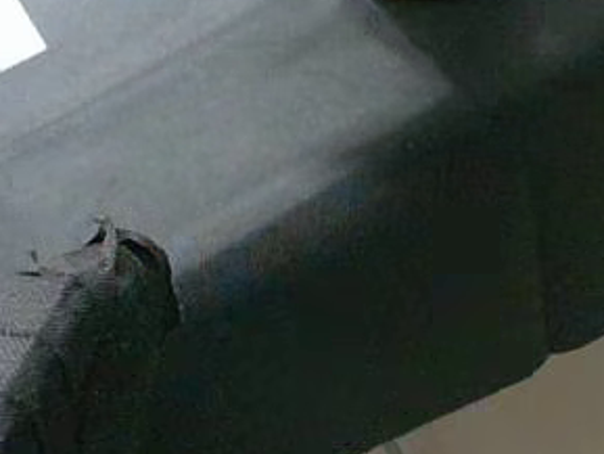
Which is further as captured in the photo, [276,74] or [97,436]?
[276,74]

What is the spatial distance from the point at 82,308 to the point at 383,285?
0.148 m

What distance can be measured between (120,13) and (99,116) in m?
0.042

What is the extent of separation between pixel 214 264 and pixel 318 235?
0.086 ft

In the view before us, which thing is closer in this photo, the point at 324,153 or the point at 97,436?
the point at 97,436

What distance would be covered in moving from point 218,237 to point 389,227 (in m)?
0.044

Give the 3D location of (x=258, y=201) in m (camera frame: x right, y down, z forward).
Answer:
(-0.010, -0.006, 0.208)

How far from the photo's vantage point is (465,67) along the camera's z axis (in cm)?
22.2

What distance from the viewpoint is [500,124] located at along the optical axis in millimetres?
219

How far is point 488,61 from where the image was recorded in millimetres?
222

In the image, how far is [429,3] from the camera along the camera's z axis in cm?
23.9

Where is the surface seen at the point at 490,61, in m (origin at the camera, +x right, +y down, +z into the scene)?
(0.050, -0.044, 0.222)

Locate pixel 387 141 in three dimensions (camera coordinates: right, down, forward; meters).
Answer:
(0.022, -0.022, 0.214)

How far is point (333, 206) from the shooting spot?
8.23 inches

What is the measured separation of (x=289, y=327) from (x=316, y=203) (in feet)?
0.103

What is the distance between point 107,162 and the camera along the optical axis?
0.726ft

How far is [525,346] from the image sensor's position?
274 mm

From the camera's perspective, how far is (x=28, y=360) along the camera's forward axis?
0.072 meters

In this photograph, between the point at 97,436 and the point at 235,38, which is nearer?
the point at 97,436

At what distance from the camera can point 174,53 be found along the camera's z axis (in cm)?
24.2
